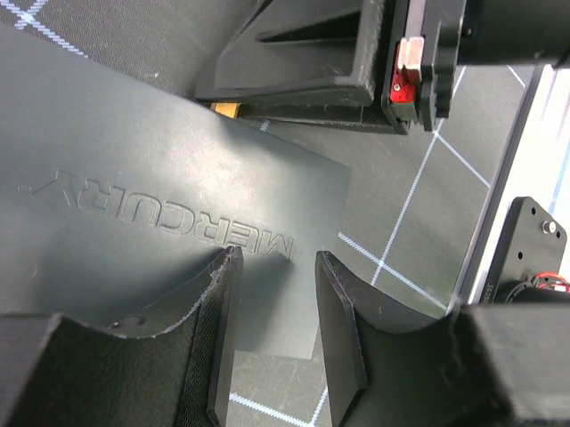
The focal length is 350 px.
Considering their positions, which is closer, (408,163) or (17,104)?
(17,104)

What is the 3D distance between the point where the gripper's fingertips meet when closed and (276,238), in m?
0.01

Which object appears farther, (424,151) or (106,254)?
(424,151)

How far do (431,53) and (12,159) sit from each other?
0.14m

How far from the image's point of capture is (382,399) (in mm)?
62

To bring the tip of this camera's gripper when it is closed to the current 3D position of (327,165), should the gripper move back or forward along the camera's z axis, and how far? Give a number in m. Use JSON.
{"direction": "forward", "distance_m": 0.028}

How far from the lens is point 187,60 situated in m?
0.17

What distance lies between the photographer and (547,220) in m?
0.29

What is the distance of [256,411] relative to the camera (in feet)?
0.60

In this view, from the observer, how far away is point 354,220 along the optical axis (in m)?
0.21

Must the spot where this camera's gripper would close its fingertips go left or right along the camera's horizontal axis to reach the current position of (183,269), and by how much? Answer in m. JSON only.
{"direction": "left", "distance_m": 0.038}

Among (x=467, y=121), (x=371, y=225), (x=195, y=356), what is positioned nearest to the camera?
(x=195, y=356)

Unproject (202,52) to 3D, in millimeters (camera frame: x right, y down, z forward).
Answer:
(-42, -83, 176)

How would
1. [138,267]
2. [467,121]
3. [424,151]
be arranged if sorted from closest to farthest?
[138,267], [424,151], [467,121]

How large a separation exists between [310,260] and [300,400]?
0.281ft

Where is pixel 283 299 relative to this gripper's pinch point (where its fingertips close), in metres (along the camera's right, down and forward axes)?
(0.002, 0.021, 0.014)

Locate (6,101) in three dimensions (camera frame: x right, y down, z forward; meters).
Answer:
(-0.096, -0.039, 0.119)

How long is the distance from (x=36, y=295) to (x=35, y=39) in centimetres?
9.3

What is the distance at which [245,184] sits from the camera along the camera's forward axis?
157 mm

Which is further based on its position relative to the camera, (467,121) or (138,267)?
(467,121)

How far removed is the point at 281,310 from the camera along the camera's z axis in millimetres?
162

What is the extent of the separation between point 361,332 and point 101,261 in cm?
10.3

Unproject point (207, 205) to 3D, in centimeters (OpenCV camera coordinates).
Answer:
(-3.3, -0.4, 14.8)

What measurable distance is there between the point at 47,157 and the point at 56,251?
0.111 ft

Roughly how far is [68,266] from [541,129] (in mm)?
372

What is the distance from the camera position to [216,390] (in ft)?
0.31

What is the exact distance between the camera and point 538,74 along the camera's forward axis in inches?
12.33
